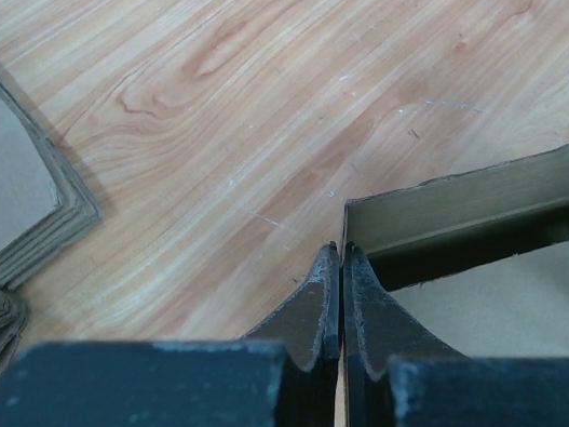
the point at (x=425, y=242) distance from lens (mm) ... 173
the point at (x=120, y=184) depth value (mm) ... 267
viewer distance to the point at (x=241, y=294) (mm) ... 255
